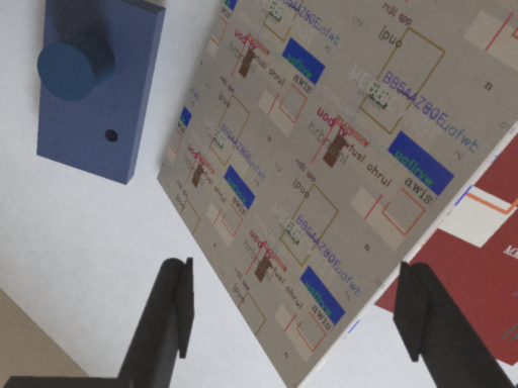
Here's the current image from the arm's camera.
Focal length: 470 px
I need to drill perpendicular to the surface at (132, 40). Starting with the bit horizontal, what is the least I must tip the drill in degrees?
90 deg.

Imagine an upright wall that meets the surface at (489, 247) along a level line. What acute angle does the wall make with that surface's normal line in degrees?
0 deg.

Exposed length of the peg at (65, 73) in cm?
2.1 centimetres.

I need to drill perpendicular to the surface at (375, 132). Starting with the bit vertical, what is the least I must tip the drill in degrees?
47 deg.

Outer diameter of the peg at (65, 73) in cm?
2.2 centimetres.

